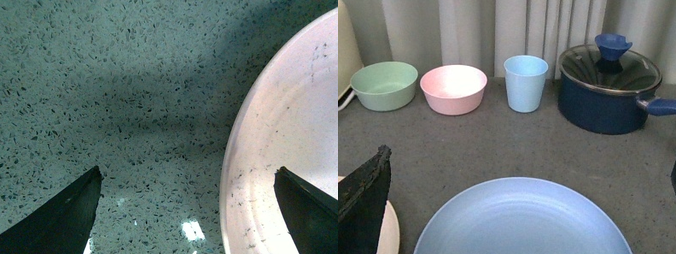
**Question:** Determine how far the end effector tips are from the blue plate near (x=522, y=236). Roughly is fine.
**Answer:** 0.32 m

